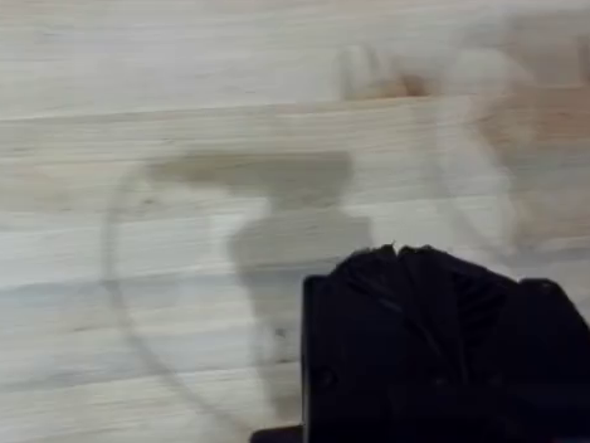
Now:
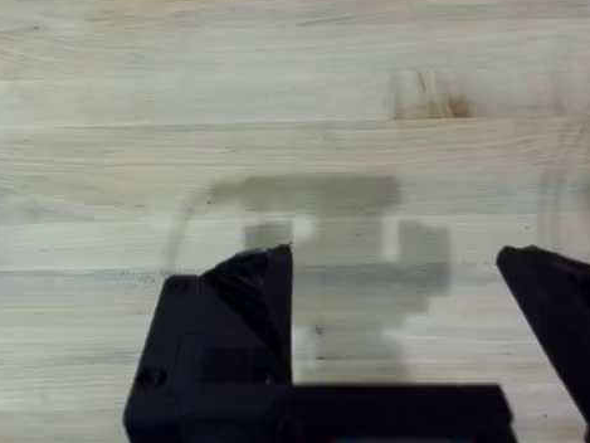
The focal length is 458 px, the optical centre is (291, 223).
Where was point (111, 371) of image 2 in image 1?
[50, 397]
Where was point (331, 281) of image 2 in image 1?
[287, 279]
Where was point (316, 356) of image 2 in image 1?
[277, 360]
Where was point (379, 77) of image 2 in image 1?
[327, 54]
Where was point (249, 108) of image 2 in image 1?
[185, 93]
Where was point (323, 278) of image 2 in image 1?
[279, 276]
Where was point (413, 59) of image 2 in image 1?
[363, 33]
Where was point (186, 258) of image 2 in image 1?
[125, 265]
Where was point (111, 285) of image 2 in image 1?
[40, 301]
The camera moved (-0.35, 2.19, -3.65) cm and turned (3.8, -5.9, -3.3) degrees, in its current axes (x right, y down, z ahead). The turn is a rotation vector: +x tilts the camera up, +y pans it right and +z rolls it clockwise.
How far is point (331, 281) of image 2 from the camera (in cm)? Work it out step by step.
Match in image 1: (287, 279)
Lens distortion: small
Without the rotation = (287, 279) rotated by (-3.8, 5.9, 3.3) degrees = (330, 311)
Shift in y = 311 - 281 = 30 px
Pixels from centre = 311 - 223 = 88 px
Depth = (focal length * move down - pixels from centre * move ahead) / shift = (458 * 2.19 - 88 * (-3.65)) / 30 = (1003.02 - (-321.2)) / 30 = 1324.22 / 30 = 44.1 cm
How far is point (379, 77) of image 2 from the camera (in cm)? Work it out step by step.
Match in image 1: (327, 54)
Lens distortion: small
Without the rotation = (327, 54) rotated by (-3.8, 5.9, 3.3) degrees = (382, 89)
Shift in y = 89 - 77 = 12 px
Pixels from centre = 89 - 223 = -134 px
Depth = (focal length * move down - pixels from centre * move ahead) / shift = (458 * 2.19 - (-134) * (-3.65)) / 12 = (1003.02 - 489.1) / 12 = 513.92 / 12 = 42.8 cm
